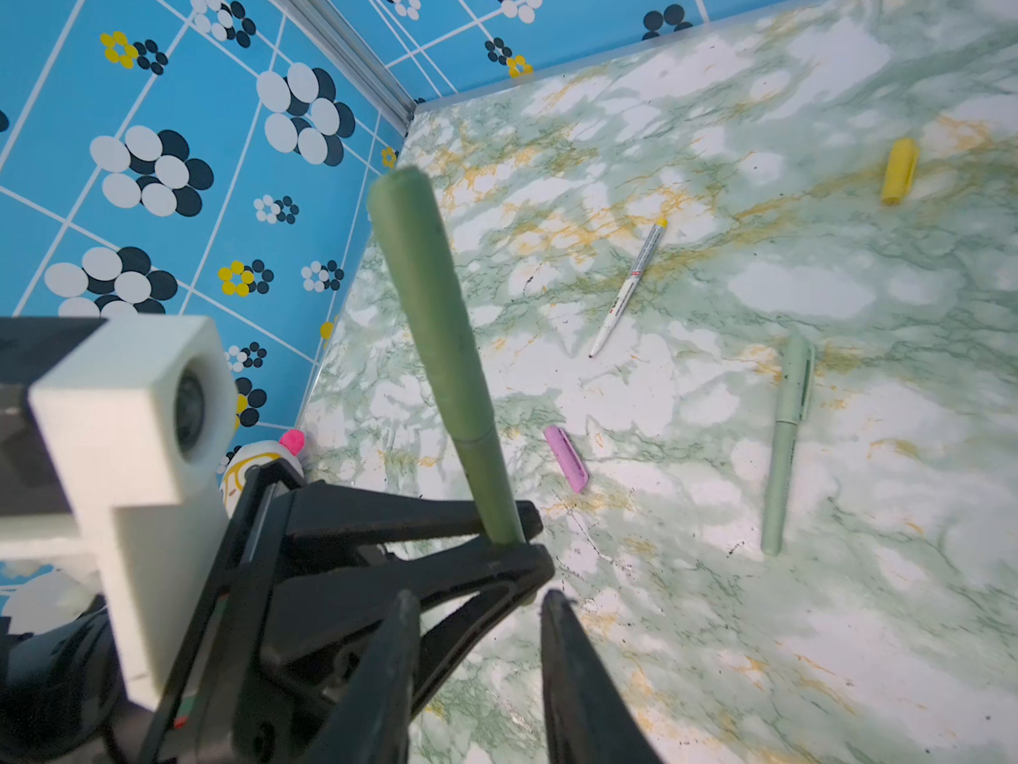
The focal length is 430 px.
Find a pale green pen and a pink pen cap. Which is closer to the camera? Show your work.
Pale green pen: at (797, 354), depth ≈ 28.7 cm
Pink pen cap: at (567, 458), depth ≈ 36.2 cm
Comparison: 28.7 < 36.2
Closer: pale green pen
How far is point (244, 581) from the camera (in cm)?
12.4
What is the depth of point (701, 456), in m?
0.314
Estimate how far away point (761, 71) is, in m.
0.370
